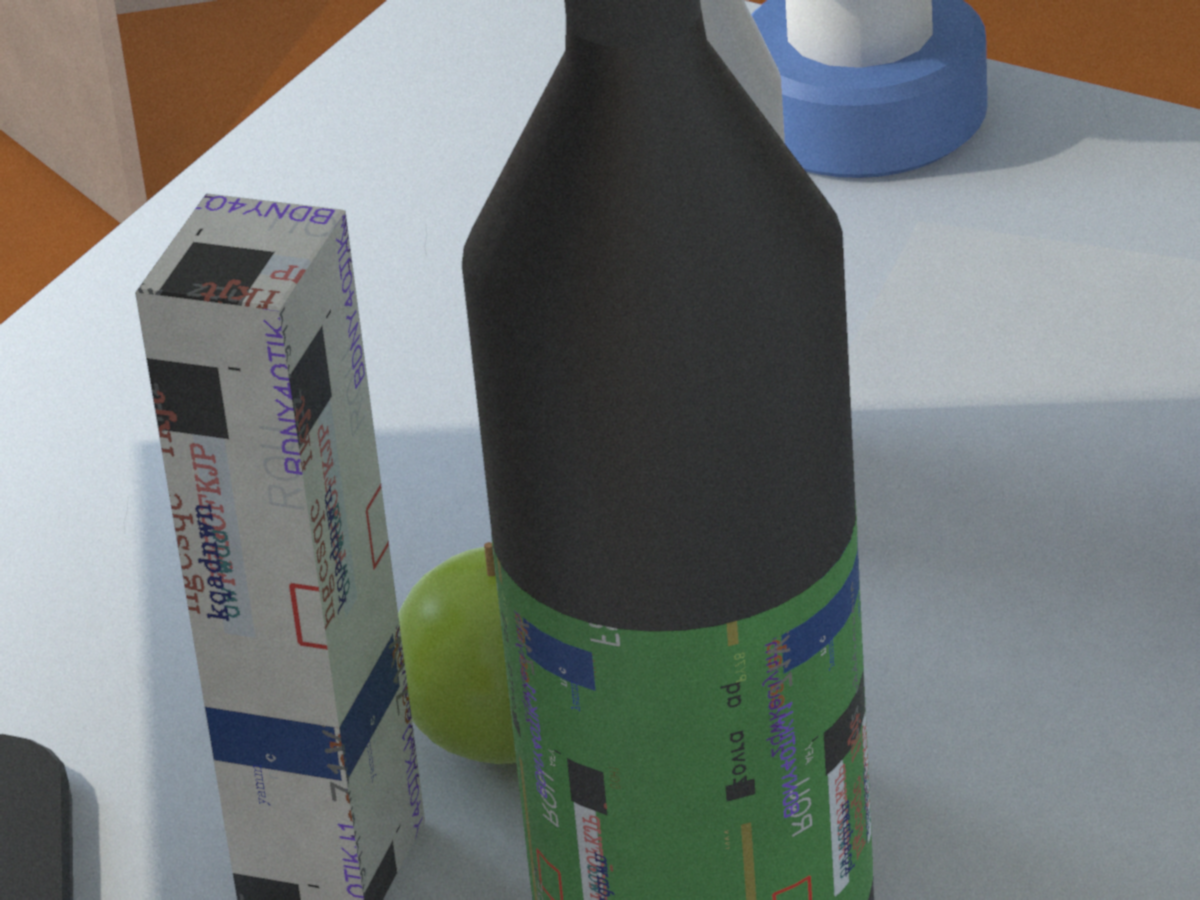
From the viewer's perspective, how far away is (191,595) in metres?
1.073

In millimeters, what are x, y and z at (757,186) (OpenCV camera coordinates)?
(35, -59, 931)

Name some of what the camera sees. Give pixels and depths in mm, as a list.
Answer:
- box (284, 546): 1052 mm

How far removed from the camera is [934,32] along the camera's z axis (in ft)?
4.641

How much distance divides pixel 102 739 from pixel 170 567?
80 mm

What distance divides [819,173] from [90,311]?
0.816 ft

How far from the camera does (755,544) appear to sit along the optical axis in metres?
0.962

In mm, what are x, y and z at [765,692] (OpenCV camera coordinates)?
(39, 57, 988)

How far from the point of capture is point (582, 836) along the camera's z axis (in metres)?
1.021

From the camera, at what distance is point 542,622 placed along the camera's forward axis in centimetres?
98.7

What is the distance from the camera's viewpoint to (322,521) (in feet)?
3.456

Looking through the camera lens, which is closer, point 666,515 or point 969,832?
point 666,515

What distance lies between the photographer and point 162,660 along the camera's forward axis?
1227 mm

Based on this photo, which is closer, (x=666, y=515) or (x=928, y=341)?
(x=666, y=515)

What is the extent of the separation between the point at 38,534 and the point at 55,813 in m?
0.145

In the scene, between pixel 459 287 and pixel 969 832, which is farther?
pixel 459 287

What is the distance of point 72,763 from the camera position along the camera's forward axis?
1192 mm

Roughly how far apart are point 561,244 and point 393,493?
0.366 meters
